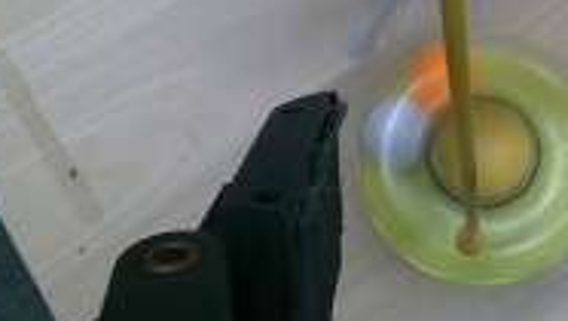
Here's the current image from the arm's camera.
Measured in 3D, the distance from the surface at (181, 53) to the surface at (389, 212) is 12.0 centimeters.
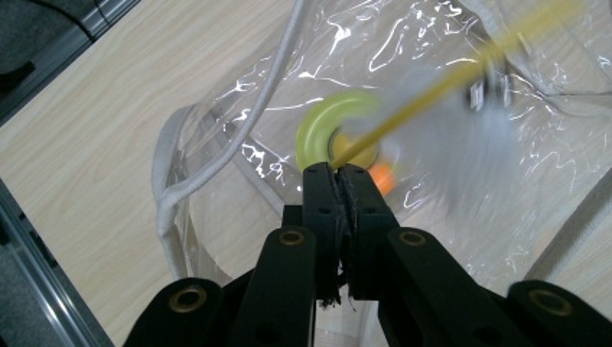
Measured in 3D, the distance from the surface at (15, 230) to the surface at (234, 273) is 113.2 centimeters.
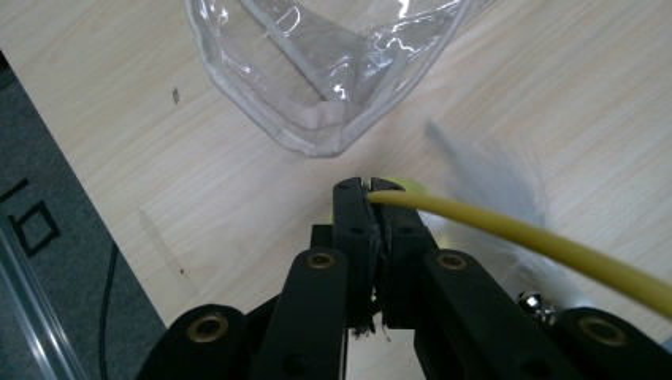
Measured in 3D, the distance from the surface at (168, 205) to the grey feather at (493, 176) is 26.7 centimeters.
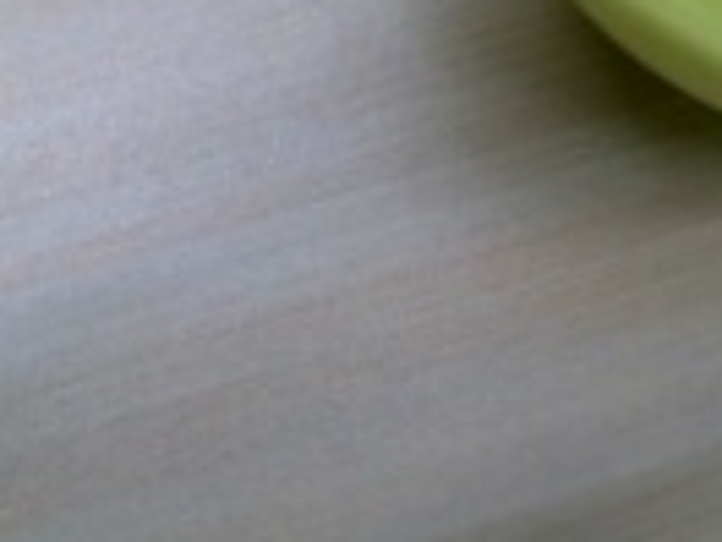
Measured in 3D, the distance from the surface at (445, 281) to the surface at (319, 68) is 3.0 centimeters.
